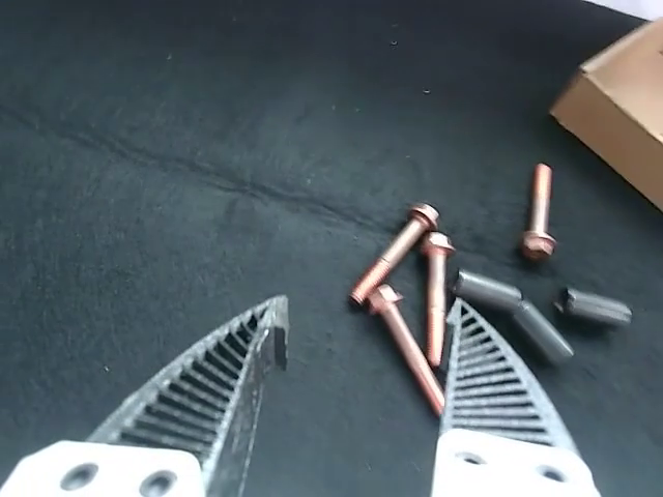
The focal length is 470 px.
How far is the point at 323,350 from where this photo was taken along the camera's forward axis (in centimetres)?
25.3

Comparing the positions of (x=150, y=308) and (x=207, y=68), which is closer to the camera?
(x=150, y=308)

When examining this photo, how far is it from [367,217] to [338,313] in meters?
0.067

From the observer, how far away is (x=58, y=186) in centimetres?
27.6

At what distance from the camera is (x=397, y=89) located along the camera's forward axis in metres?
0.349

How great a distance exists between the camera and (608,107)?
31.5cm

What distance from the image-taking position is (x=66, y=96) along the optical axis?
30.5 cm

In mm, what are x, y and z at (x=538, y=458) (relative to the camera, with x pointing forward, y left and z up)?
(74, -34, -34)

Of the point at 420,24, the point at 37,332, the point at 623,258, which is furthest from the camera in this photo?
the point at 420,24

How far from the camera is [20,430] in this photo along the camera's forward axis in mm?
216

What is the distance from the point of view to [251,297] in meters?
0.261

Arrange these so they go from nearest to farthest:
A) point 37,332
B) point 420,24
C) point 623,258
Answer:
point 37,332 < point 623,258 < point 420,24

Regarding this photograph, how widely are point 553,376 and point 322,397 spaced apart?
131mm

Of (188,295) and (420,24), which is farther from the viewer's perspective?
(420,24)

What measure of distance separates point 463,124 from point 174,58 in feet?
0.693

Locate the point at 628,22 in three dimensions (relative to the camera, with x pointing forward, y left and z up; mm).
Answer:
(433, -283, 204)

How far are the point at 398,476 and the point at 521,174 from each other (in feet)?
0.704

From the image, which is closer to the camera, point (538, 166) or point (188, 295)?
point (188, 295)

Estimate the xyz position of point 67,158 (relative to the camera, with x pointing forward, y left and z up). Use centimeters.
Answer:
(28.6, 15.4, 5.1)

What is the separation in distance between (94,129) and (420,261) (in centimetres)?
22.0

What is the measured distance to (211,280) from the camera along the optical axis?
0.263 meters

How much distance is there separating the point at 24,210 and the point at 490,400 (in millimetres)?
272

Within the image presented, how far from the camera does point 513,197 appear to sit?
12.51 inches
